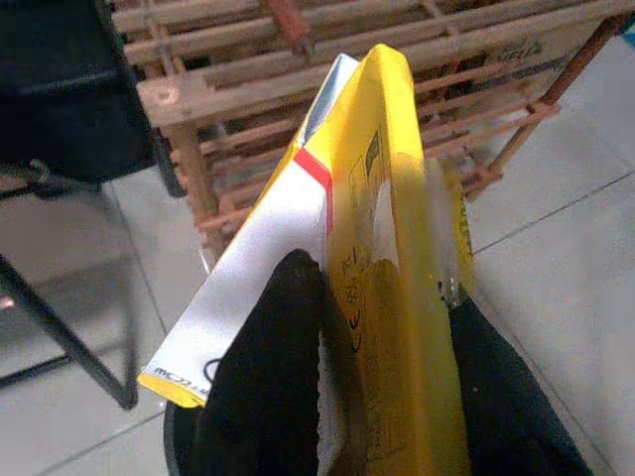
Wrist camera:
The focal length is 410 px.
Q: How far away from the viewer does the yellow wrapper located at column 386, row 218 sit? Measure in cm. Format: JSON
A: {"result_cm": 7.0}
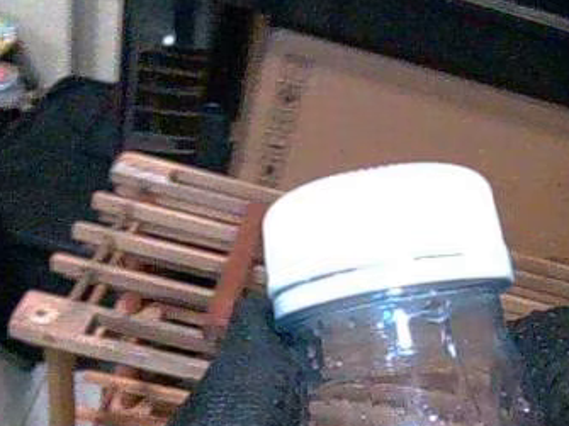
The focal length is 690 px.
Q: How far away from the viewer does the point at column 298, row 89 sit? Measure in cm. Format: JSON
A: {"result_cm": 68.1}
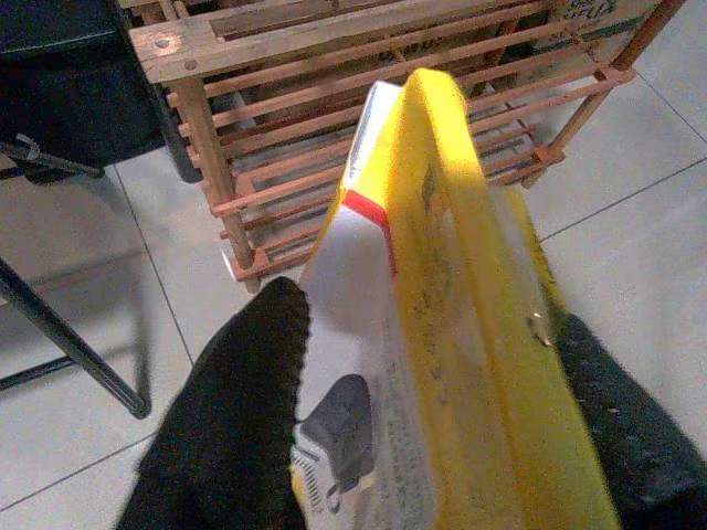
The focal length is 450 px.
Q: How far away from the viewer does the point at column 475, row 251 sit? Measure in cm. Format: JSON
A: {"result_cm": 6.4}
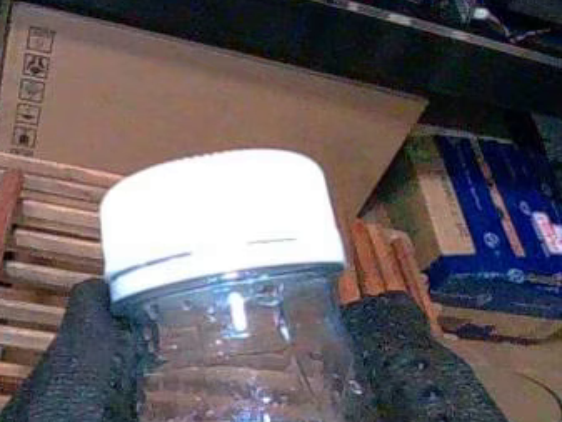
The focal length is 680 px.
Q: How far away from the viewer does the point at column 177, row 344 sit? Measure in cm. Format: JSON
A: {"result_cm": 7.8}
